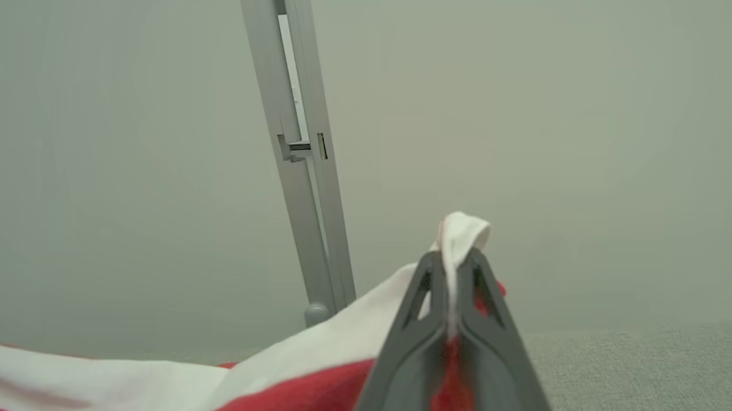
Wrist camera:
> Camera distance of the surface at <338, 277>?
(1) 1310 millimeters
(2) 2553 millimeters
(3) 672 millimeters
3
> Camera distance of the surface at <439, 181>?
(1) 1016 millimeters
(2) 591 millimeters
2
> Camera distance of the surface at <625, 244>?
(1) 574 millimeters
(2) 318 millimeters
1
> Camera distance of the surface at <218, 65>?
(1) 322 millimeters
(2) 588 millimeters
2
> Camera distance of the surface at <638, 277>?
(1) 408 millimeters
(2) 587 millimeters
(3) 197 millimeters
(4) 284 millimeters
2
